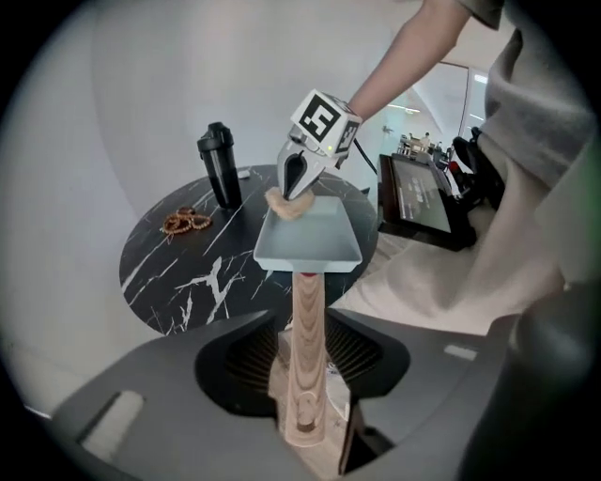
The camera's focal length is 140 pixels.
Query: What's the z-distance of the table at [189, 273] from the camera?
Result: 21.0 centimetres
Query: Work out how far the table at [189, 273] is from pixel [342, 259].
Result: 27.2 centimetres
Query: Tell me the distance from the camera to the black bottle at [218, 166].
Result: 28.7 centimetres
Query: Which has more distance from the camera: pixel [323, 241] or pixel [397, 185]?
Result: pixel [323, 241]
